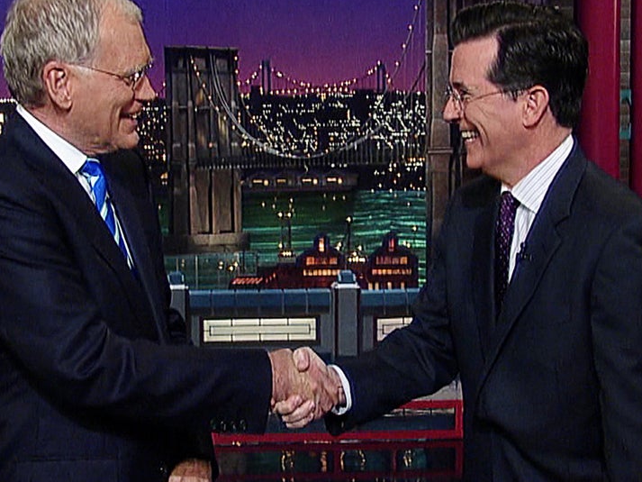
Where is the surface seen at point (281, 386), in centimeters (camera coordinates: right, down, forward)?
(-6, 22, 176)

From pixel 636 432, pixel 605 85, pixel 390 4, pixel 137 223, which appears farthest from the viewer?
pixel 390 4

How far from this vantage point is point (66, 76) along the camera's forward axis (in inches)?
66.8

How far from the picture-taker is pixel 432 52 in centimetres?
658

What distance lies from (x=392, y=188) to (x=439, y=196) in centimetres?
33

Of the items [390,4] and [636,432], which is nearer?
[636,432]

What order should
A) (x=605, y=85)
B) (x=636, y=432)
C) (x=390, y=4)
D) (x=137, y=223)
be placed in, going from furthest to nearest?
1. (x=390, y=4)
2. (x=605, y=85)
3. (x=137, y=223)
4. (x=636, y=432)

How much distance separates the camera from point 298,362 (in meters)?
1.89

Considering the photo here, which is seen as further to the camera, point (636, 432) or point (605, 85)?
point (605, 85)

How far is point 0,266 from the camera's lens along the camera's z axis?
62.5 inches

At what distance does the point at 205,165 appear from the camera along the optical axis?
6881 mm

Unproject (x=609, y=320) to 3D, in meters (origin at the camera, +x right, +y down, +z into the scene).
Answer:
(0.39, 0.11, 1.54)

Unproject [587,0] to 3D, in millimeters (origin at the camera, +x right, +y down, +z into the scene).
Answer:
(1159, -1046, 5014)

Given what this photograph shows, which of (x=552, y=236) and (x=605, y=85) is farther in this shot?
(x=605, y=85)

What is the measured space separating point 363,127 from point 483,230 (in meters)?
4.95

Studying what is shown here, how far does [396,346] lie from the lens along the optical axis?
6.71ft

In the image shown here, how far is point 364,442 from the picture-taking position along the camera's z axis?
5.80m

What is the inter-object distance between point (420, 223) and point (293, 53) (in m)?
1.26

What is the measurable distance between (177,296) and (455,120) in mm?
5033

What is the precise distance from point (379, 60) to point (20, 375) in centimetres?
529

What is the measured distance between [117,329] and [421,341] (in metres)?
0.60

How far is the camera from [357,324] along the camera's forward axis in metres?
6.83

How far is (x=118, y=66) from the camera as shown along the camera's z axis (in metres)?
1.73
